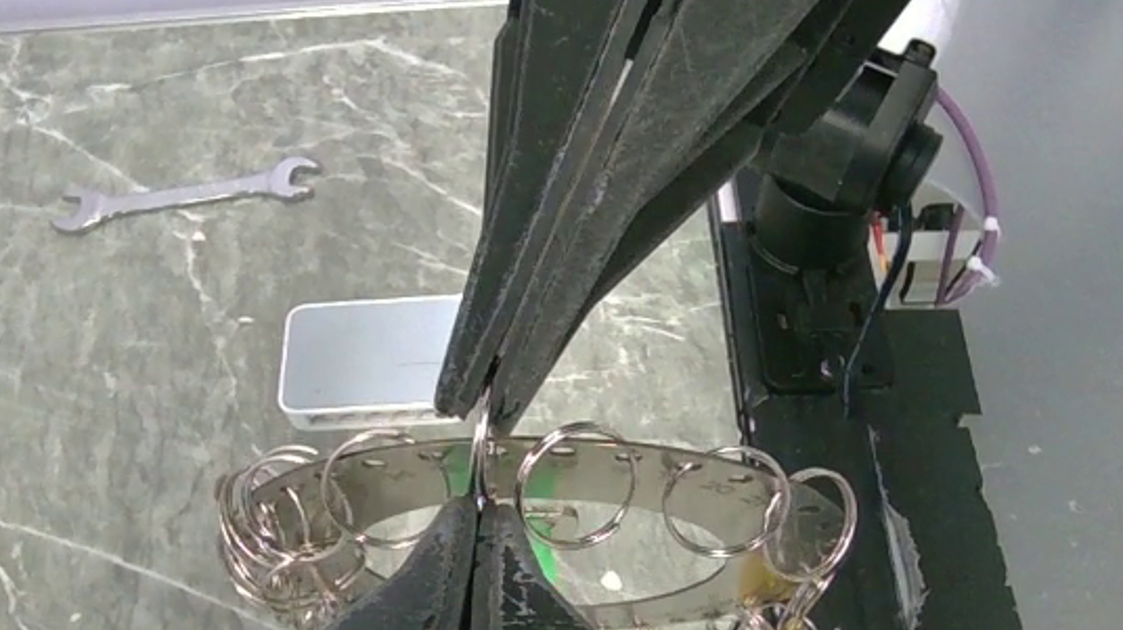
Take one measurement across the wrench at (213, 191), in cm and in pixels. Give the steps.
Actual size ≈ 14.3 cm
Edge pixels: (76, 210), (294, 180)
Apparent size = √((294 - 76)² + (210 - 180)²) = 220 px
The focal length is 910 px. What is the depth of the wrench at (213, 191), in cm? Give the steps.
Depth = focal length · actual size / apparent size = 910 · 14.3 / 220 = 59.1 cm
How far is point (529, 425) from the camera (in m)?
0.493
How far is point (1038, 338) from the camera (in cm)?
49.8
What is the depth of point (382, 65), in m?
0.626
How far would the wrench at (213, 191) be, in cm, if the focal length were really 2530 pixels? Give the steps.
Depth = focal length · actual size / apparent size = 2530 · 14.3 / 220 = 164.4 cm
